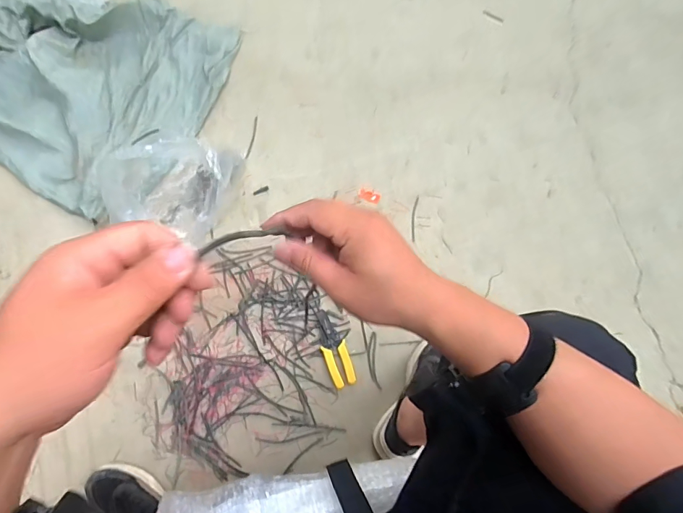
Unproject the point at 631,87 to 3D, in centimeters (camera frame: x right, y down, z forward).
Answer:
(73.9, -42.9, 117.2)

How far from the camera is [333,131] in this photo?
1.048 metres

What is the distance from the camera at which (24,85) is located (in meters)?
1.003

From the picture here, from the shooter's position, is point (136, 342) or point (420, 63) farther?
point (420, 63)

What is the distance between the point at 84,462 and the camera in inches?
28.15

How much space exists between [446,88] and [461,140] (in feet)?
0.586

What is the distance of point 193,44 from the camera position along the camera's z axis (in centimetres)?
109.4

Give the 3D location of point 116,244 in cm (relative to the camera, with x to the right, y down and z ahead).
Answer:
(-10.9, -0.5, 19.2)

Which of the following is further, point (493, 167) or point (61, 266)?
point (493, 167)

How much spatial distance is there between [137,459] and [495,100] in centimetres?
115.8

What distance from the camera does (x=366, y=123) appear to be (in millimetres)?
1062

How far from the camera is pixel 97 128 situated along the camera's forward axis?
0.973 m

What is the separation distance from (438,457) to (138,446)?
57.7 cm

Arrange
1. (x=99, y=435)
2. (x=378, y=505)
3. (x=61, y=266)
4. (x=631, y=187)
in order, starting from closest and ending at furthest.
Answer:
(x=61, y=266) < (x=378, y=505) < (x=99, y=435) < (x=631, y=187)

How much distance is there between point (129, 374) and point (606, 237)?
1.074m

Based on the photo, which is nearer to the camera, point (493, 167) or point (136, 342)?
point (136, 342)

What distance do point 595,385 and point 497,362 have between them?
0.069 m

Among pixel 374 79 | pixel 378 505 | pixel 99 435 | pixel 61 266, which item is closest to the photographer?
pixel 61 266

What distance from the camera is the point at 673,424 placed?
29.4 cm

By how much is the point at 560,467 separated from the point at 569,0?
133.5 cm

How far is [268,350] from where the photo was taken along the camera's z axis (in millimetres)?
817

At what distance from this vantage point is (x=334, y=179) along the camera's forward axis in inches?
39.08

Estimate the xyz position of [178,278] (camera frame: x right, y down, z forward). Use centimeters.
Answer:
(-8.0, 1.1, 19.5)
